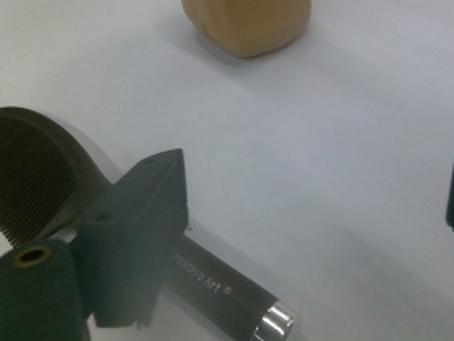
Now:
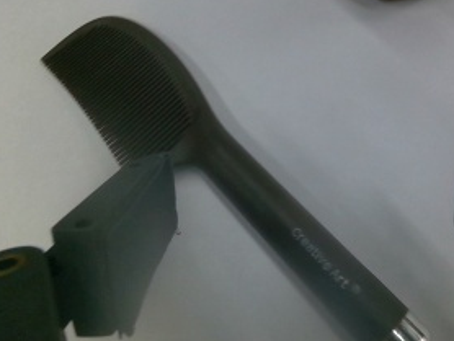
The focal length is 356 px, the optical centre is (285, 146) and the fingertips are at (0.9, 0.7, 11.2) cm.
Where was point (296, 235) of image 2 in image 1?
[177, 261]
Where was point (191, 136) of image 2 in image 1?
[78, 196]
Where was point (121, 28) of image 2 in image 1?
[12, 116]
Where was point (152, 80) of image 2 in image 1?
[41, 155]
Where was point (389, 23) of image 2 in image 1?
[257, 76]
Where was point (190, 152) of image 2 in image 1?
[74, 212]
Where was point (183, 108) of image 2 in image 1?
[70, 174]
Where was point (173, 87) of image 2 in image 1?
[61, 157]
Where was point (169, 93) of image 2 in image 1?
[56, 163]
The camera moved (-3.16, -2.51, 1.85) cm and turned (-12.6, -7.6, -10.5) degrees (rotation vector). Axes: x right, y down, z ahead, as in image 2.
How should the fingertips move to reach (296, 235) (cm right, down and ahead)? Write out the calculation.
In image 1: (177, 261)
Lens distortion: small
Corrected for the turn = (177, 261) rotated by (12.6, 7.6, 10.5) degrees = (219, 161)
Shift in x = 219 - 296 = -77 px
Pixels from centre = 219 - 285 = -66 px
Depth = (focal length * move right - pixels from centre * move ahead) / shift = (356 * (-3.16) - (-66) * 1.85) / (-77) = (-1124.96 - (-122.1)) / (-77) = -1002.86 / (-77) = 13.0 cm
Right of the camera = (x - centre x) * depth / focal length = (296 - 285) * 13.0 / 356 = 0.4 cm
Down from the camera = (y - centre y) * depth / focal length = (235 - 146) * 13.0 / 356 = 3.2 cm
Offset = (right, down, depth) - fingertips = (0.4, 3.2, 13.0) - (0.9, 0.7, 11.2) = (-0.5, 2.5, 1.8) cm
Between the fingers? no
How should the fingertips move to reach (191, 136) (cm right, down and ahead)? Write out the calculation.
In image 1: (78, 196)
Lens distortion: small
Corrected for the turn = (78, 196) rotated by (12.6, 7.6, 10.5) degrees = (138, 85)
Shift in x = 138 - 191 = -53 px
Pixels from centre = 138 - 285 = -147 px
Depth = (focal length * move right - pixels from centre * move ahead) / shift = (356 * (-3.16) - (-147) * 1.85) / (-53) = (-1124.96 - (-271.95)) / (-53) = -853.01 / (-53) = 16.1 cm
Right of the camera = (x - centre x) * depth / focal length = (191 - 285) * 16.1 / 356 = -4.3 cm
Down from the camera = (y - centre y) * depth / focal length = (136 - 146) * 16.1 / 356 = -0.5 cm
Offset = (right, down, depth) - fingertips = (-4.3, -0.5, 16.1) - (0.9, 0.7, 11.2) = (-5.2, -1.2, 4.9) cm
Between the fingers? no
